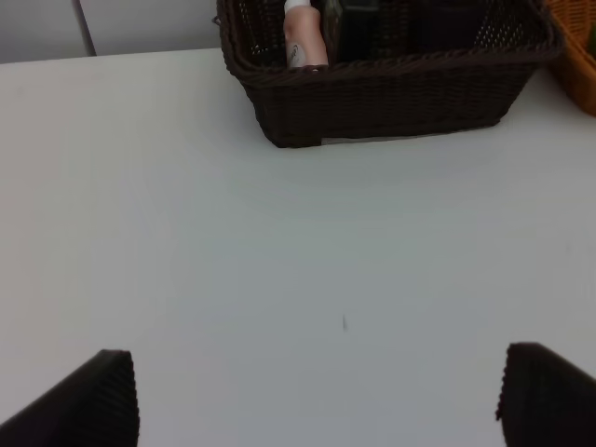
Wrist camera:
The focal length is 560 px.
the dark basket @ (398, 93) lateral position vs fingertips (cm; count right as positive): 8.2
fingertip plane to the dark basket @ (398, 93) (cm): 39.9
